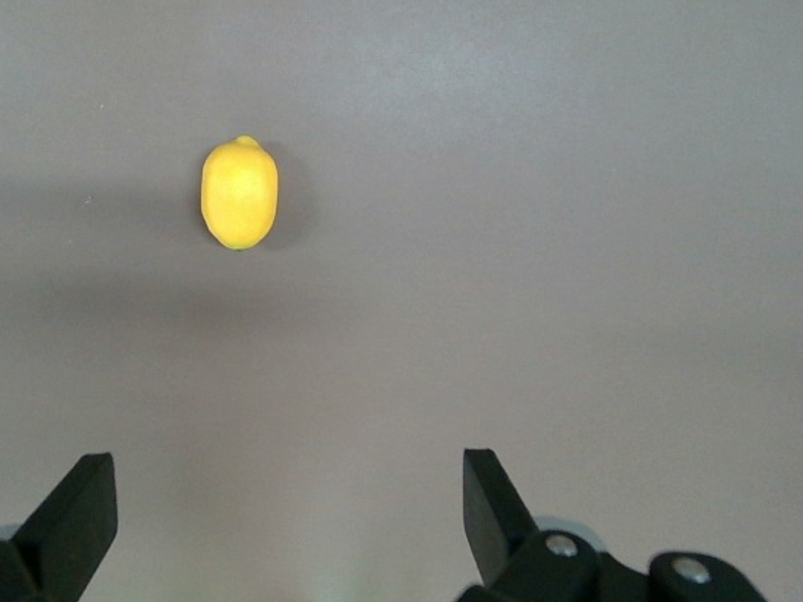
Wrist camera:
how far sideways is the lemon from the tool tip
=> Left 5.6 centimeters
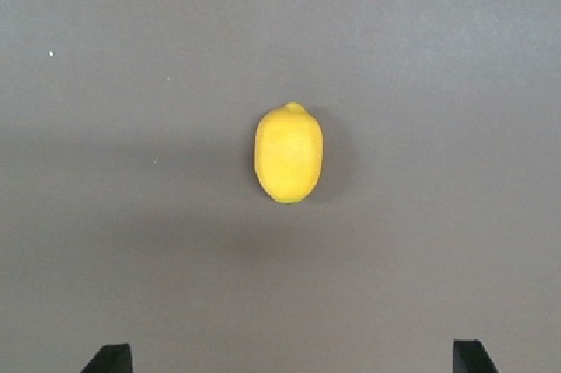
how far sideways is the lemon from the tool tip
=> Left 2.1 centimeters
